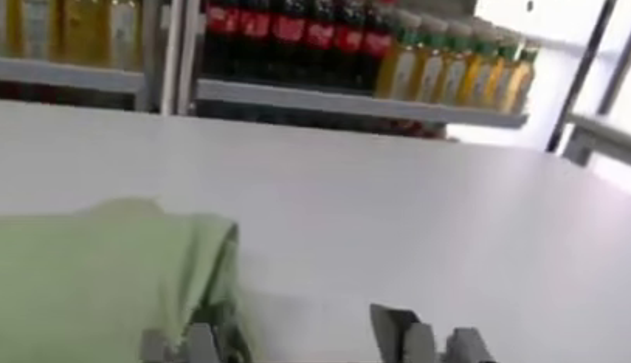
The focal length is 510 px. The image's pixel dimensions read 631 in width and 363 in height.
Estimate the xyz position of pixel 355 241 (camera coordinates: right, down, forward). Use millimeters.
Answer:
(30, 45, 389)

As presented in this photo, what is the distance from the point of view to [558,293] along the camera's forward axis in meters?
0.388

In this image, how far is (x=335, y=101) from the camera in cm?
115.0

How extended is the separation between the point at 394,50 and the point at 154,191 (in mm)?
914

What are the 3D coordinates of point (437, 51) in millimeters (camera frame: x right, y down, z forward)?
(285, -304, 1227)

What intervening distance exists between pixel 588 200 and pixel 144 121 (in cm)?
51.1

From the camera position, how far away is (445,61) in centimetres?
124.0

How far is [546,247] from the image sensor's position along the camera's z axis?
462mm

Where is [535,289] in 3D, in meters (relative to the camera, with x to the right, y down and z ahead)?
(0.162, 0.080, 0.387)

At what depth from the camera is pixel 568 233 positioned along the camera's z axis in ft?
1.660

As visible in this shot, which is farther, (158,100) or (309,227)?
(158,100)

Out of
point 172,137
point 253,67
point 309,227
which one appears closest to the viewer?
point 309,227

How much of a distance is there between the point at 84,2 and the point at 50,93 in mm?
257

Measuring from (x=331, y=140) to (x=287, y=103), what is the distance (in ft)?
1.732

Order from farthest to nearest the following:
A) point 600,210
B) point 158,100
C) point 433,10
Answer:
point 433,10
point 158,100
point 600,210

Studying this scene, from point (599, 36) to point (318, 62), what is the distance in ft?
2.240

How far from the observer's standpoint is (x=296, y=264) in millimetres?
339

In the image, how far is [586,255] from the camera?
468mm

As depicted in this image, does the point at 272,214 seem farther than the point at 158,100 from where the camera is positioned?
No

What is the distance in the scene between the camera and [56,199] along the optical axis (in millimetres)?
337

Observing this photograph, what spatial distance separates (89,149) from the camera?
0.420 m

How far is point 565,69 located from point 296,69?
5.431 feet

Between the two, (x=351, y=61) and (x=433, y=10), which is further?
(x=433, y=10)
